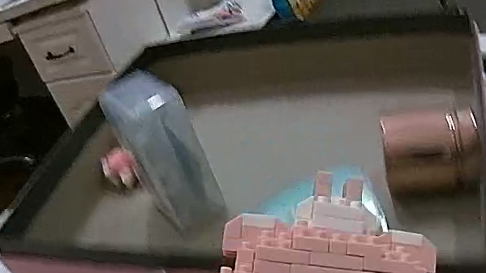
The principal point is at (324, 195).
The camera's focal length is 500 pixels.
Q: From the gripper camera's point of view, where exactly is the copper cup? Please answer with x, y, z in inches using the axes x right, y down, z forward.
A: (2.4, -1.2, 10.3)
